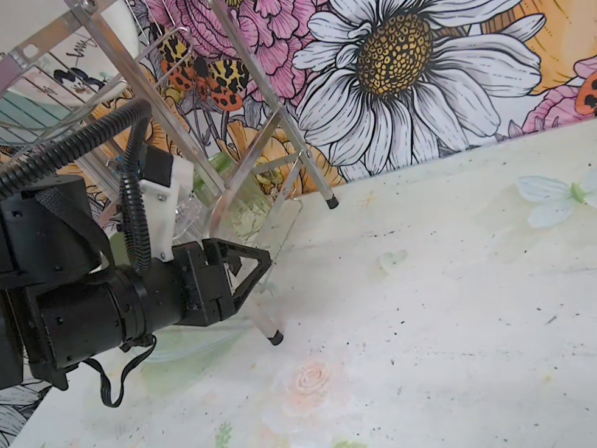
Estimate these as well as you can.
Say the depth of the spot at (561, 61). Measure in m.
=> 0.472
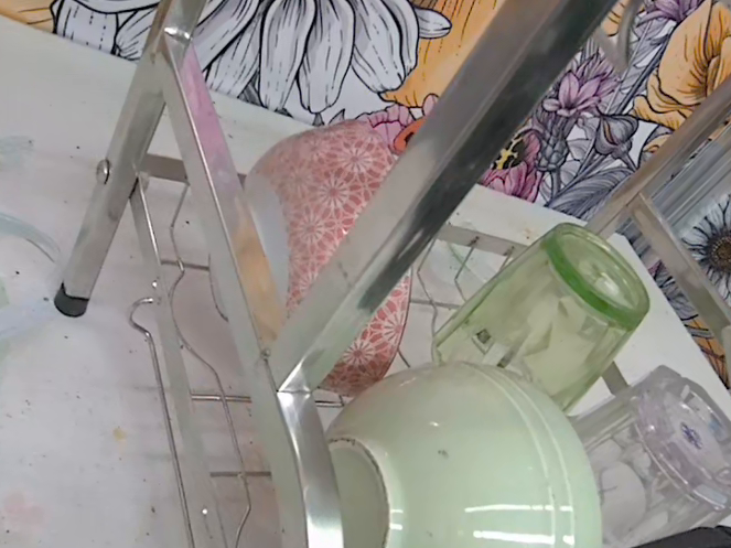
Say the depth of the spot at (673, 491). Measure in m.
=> 0.327
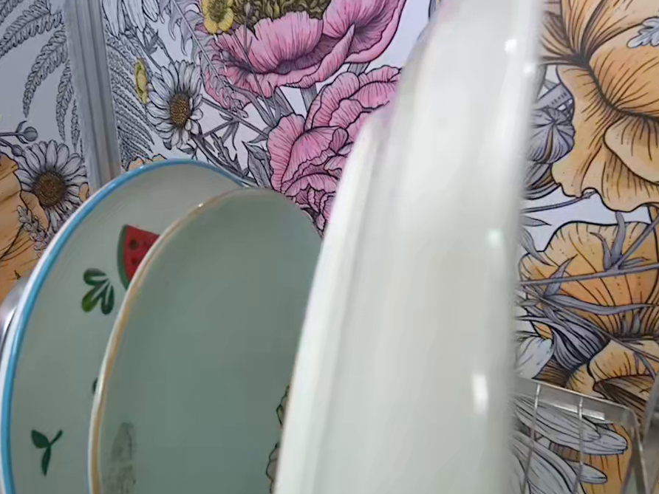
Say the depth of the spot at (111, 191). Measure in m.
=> 0.210
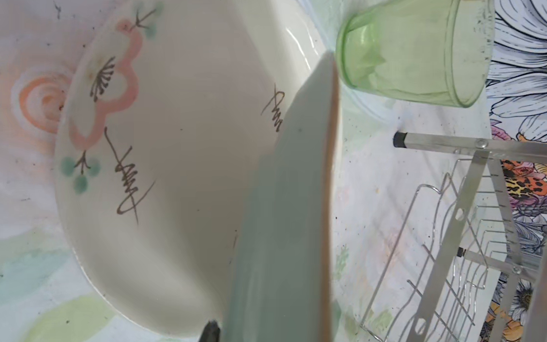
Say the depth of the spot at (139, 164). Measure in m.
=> 0.170
